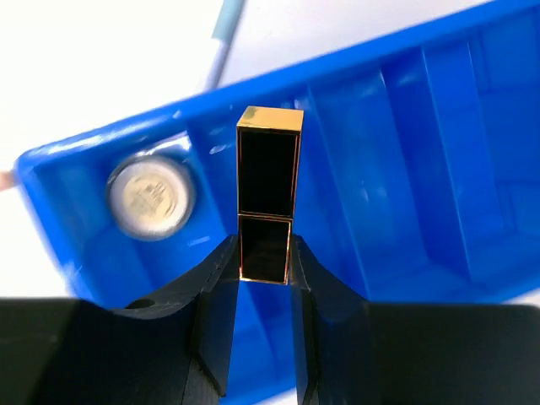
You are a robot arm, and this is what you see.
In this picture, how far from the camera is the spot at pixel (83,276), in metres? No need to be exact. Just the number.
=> 0.19
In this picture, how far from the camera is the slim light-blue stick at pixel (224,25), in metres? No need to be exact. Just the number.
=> 0.25
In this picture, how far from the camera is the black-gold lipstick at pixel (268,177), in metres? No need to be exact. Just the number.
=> 0.12
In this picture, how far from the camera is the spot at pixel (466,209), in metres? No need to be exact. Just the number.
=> 0.31
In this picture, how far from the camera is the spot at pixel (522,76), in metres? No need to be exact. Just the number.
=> 0.29
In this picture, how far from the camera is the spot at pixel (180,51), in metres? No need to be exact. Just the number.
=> 0.25
